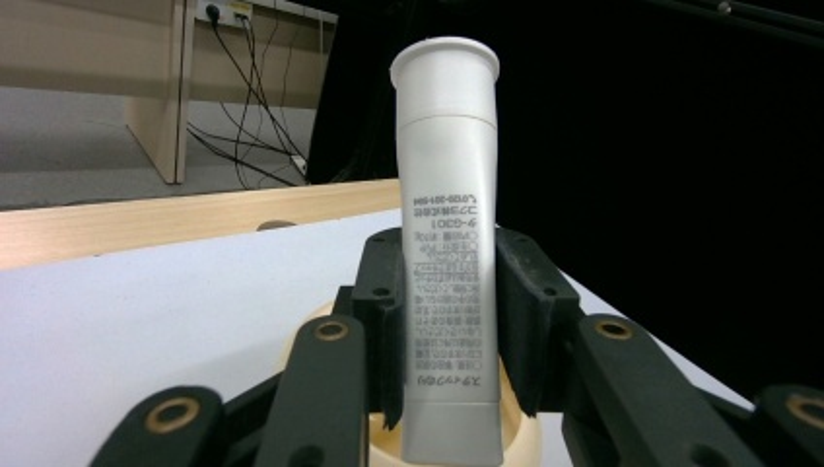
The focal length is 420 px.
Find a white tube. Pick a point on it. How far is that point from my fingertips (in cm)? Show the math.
Where the fingertips would meet: at (448, 261), depth ≈ 11.4 cm
White tube: at (444, 69), depth ≈ 9.7 cm
Ahead = object depth - fingertip depth = 9.7 - 11.4 = -1.7 cm
Right of the fingertips ≈ -0.2 cm
Down from the fingertips ≈ -4.5 cm
Straight-line distance = sqrt(ahead^2 + right^2 + down^2) = sqrt((-1.7)^2 + (-0.2)^2 + (-4.5)^2) = 4.8 cm
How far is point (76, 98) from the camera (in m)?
1.998
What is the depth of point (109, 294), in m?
0.265
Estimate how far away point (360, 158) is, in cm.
149.1
